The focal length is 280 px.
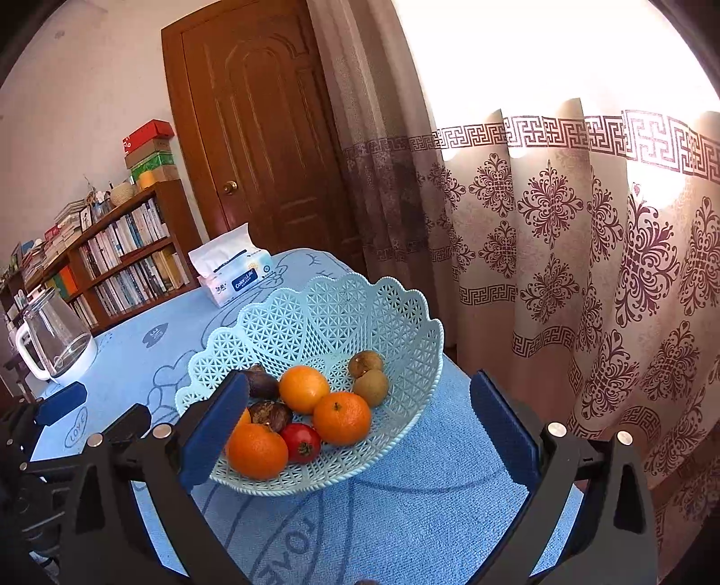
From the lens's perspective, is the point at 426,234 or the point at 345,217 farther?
the point at 345,217

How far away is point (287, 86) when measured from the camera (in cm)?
103.0

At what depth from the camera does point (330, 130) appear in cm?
116.8

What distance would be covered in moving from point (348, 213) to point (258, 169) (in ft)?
1.680

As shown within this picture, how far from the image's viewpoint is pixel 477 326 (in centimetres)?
70.9

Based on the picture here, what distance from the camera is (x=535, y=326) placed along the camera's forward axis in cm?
44.1

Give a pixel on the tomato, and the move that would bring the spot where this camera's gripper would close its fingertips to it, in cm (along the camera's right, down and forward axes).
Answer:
(301, 443), offset (-3.6, 5.7, 2.5)

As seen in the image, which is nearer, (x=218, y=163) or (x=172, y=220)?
(x=172, y=220)

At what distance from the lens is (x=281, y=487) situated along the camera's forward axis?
12.2 cm

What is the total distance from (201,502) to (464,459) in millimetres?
192

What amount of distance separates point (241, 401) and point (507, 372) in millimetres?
608

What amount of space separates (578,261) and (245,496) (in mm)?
566

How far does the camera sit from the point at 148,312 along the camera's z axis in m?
0.497

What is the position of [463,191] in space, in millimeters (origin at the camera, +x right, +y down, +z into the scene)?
(238, -230, 557)

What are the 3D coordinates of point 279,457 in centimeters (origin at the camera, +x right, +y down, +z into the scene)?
(-4.4, 9.3, 13.5)

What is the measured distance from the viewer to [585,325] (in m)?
0.331

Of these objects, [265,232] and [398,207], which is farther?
[265,232]

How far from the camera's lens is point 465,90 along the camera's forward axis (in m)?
0.453

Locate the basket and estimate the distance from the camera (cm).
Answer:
(341,306), 27.8 cm
